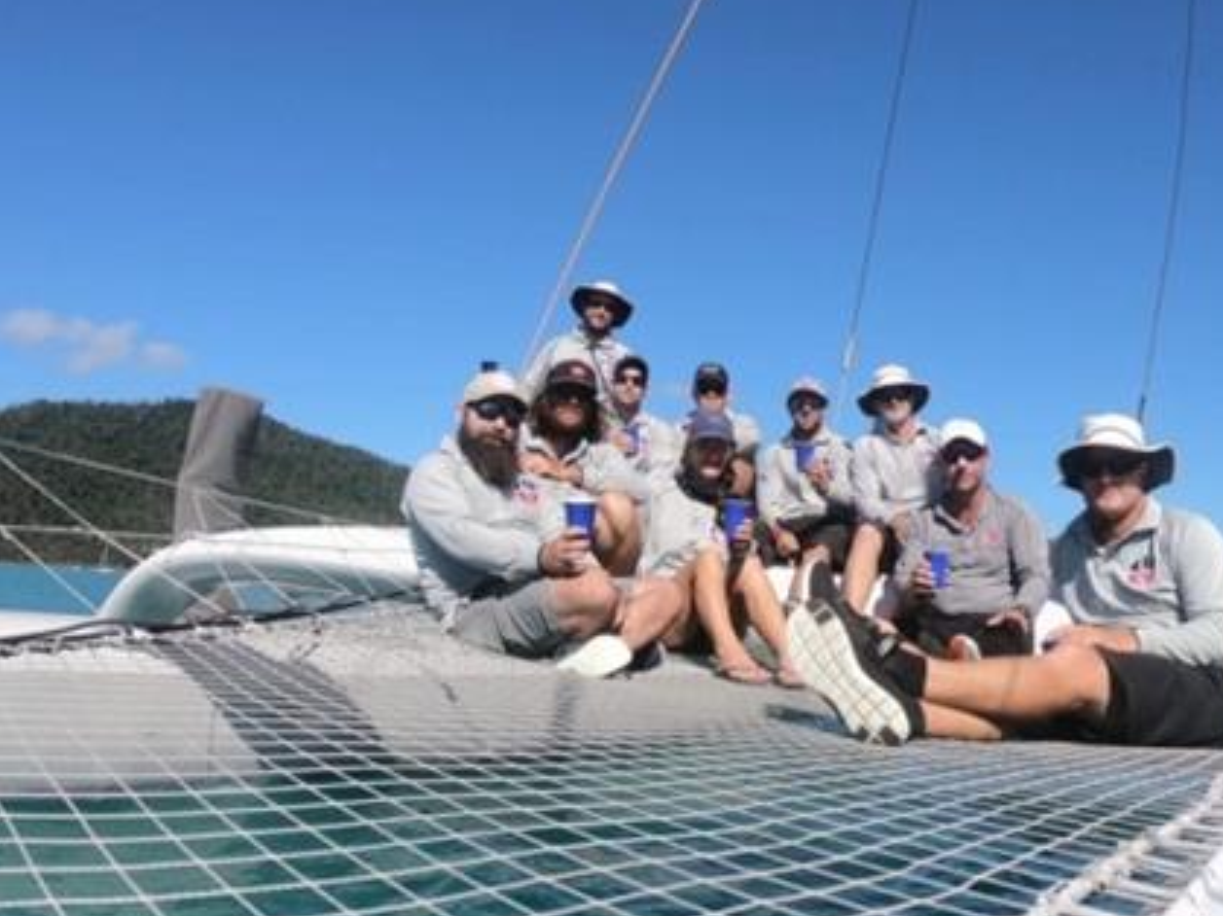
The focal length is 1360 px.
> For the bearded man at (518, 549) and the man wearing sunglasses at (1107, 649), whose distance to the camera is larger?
The bearded man.
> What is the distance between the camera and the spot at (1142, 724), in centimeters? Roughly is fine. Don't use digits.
Three hundred twenty-one centimetres.
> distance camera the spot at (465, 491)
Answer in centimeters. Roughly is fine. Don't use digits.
Three hundred eighty-six centimetres.
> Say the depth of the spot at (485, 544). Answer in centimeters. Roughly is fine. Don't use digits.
Three hundred seventy-eight centimetres.
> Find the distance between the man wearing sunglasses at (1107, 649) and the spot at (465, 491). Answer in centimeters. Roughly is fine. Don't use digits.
One hundred eighty-four centimetres.
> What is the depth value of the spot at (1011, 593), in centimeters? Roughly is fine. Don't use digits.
Four hundred fourteen centimetres.
